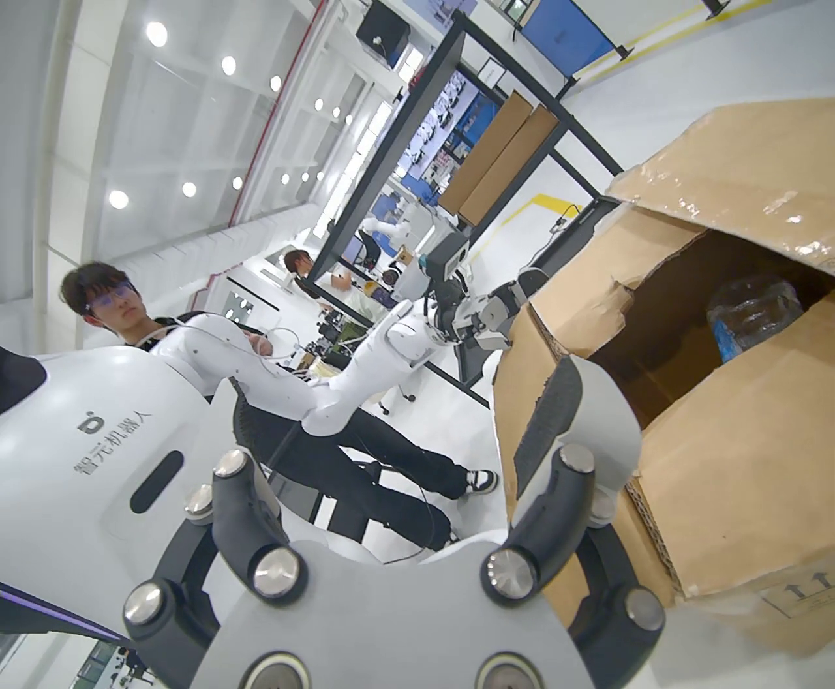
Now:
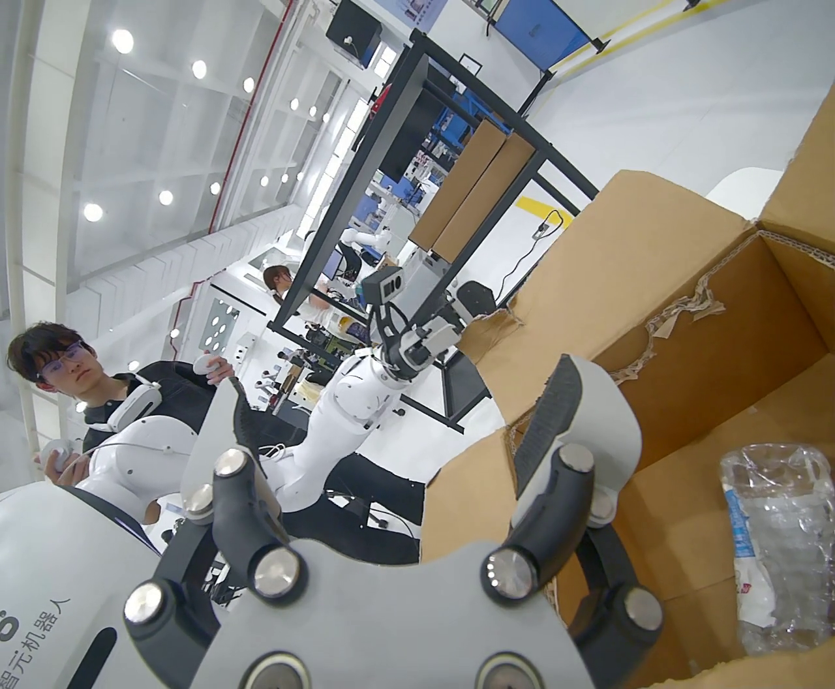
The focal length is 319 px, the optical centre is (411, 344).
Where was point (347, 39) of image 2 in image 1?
[376, 39]
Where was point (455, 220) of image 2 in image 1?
[481, 185]
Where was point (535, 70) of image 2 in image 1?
[559, 76]
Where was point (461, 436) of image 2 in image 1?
[472, 416]
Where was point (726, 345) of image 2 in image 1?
hidden
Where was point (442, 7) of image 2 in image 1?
[466, 14]
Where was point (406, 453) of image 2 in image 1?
[416, 434]
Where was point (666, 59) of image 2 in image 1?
[682, 64]
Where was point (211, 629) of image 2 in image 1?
on the gripper
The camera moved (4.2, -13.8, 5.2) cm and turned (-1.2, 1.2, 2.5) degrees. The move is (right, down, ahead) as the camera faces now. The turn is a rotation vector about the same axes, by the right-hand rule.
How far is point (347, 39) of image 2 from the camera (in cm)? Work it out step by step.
In image 1: (376, 39)
Lens distortion: too large to triangulate
Depth ≈ 306.5 cm
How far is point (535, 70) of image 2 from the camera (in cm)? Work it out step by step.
In image 1: (559, 76)
Lens distortion: too large to triangulate
Depth ≈ 308.6 cm
